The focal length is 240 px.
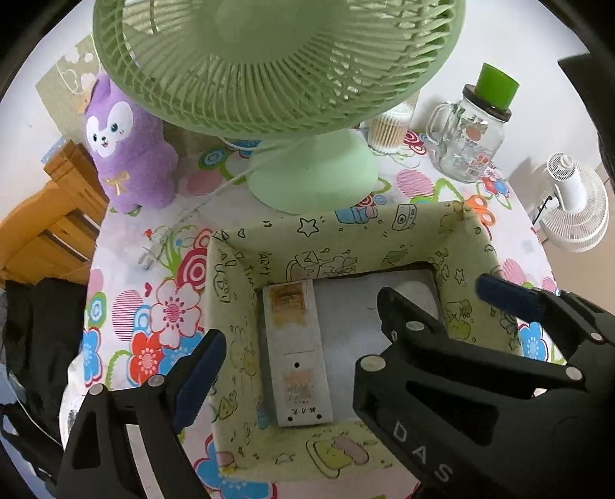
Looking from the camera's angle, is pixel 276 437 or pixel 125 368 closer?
pixel 276 437

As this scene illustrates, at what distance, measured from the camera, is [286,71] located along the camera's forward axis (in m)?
0.09

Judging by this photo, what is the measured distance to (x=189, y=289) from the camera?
0.23 m

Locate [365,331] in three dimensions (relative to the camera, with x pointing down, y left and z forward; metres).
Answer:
(0.057, -0.050, 0.204)

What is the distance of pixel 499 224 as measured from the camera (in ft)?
0.85

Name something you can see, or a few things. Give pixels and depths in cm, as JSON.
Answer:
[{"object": "box", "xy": [346, 230], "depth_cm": 15.2}]

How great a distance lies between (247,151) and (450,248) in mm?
300

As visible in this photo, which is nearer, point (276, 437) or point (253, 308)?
point (276, 437)

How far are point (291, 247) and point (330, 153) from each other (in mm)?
179

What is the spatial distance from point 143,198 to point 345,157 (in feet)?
0.90

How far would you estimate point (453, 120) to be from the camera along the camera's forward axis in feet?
0.73

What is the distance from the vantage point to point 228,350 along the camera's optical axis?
0.13 m

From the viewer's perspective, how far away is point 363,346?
19.8 centimetres

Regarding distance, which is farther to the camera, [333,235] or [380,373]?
[333,235]

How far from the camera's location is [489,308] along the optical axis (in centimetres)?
13.3

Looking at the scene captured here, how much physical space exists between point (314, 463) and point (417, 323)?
0.09 m

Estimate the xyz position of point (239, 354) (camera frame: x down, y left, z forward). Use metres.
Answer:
(0.055, 0.045, 0.139)

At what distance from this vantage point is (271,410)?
163 mm
